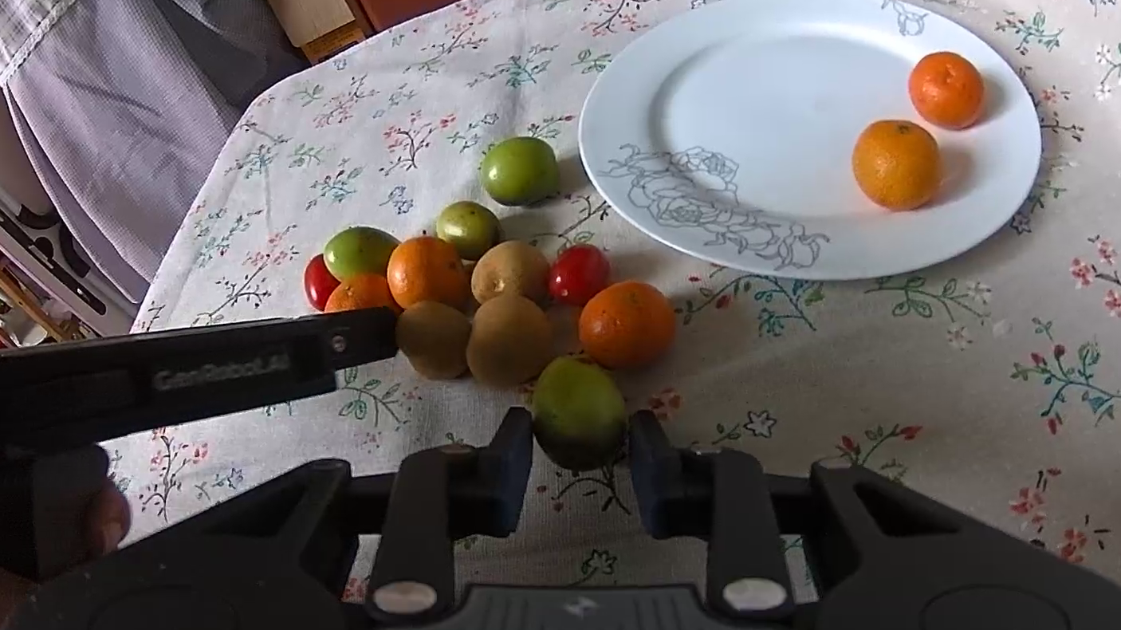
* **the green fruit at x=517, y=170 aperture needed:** 33 mm
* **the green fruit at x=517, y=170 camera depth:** 245 mm
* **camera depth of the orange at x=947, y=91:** 195 mm
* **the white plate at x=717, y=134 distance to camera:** 247 mm
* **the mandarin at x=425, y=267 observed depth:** 216 mm
